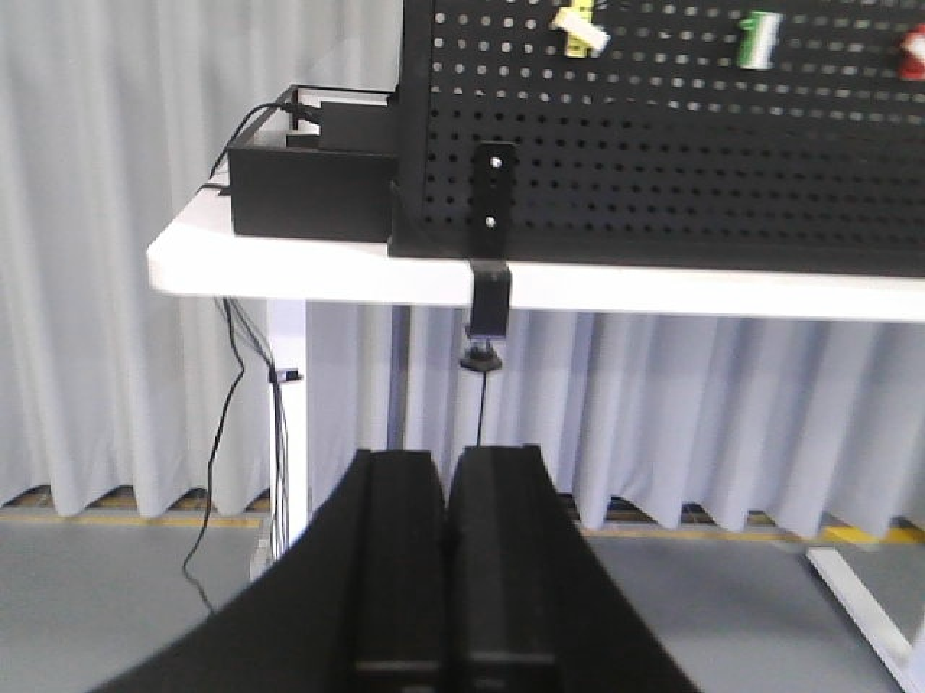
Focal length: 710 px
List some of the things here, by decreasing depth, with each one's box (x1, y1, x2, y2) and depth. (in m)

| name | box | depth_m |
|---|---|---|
| yellow object | [582, 527, 925, 544] | 1.622 |
| gray curtain | [308, 305, 925, 536] | 1.504 |
| yellow object | [0, 511, 260, 528] | 1.486 |
| gray curtain | [0, 0, 400, 515] | 1.176 |
| black box | [228, 85, 397, 243] | 0.565 |
| black perforated panel | [393, 0, 925, 274] | 0.535 |
| black metal bracket | [460, 260, 512, 372] | 0.535 |
| black metal bracket | [468, 141, 516, 260] | 0.532 |
| red object | [899, 25, 925, 81] | 0.518 |
| green and white tube | [737, 10, 783, 71] | 0.490 |

